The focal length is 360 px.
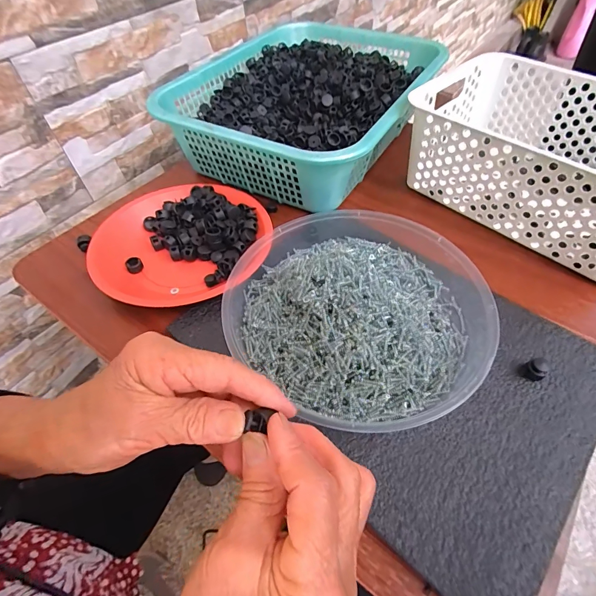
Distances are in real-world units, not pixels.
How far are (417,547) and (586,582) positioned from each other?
0.676 metres

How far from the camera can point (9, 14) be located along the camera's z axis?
0.398 metres

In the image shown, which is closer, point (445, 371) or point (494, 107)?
point (445, 371)

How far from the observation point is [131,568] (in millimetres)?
329

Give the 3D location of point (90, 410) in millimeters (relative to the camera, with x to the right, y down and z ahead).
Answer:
(-101, 55, 176)

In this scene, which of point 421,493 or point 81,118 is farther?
point 81,118

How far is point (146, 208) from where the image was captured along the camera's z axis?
17.46 inches

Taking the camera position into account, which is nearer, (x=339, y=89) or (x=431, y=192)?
(x=431, y=192)

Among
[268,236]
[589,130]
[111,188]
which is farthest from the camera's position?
[111,188]

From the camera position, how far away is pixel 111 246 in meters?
0.404

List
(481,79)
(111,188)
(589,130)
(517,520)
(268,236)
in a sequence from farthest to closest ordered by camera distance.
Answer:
(111,188) → (481,79) → (589,130) → (268,236) → (517,520)

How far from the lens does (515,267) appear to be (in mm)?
390

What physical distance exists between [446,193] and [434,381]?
0.255 meters

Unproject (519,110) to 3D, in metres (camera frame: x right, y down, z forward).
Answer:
(0.298, -0.252, 0.478)

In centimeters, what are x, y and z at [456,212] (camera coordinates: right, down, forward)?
(19.8, -10.7, 44.5)

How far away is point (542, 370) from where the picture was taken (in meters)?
0.291

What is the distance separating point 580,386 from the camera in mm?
294

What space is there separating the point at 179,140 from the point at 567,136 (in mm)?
501

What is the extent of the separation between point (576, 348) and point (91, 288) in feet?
1.622

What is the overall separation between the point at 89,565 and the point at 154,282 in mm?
261

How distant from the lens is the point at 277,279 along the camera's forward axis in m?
0.351

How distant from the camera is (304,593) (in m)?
0.136

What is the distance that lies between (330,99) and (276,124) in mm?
85
